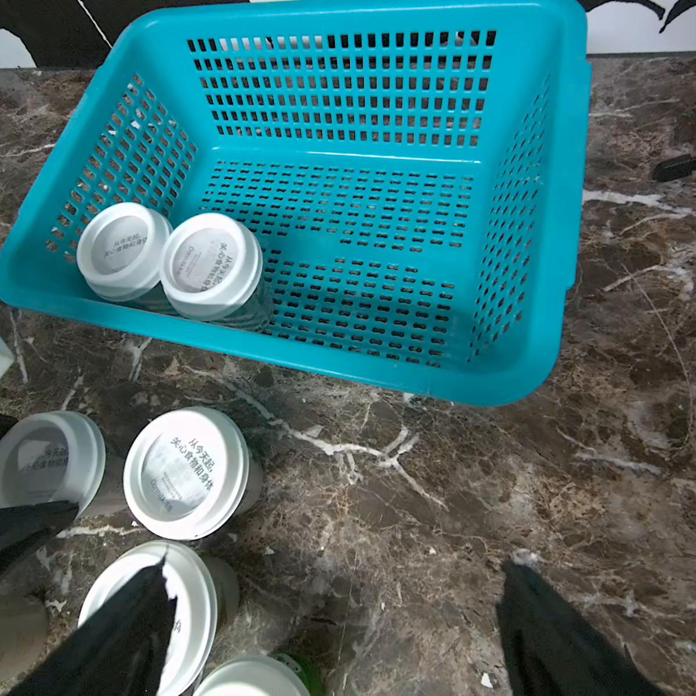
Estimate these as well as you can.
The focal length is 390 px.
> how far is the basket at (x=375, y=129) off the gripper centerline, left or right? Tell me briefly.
Roughly 38 millimetres to the right.
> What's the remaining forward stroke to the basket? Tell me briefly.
Roughly 329 millimetres.
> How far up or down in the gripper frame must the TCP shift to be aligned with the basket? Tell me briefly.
A correction of 102 millimetres up.
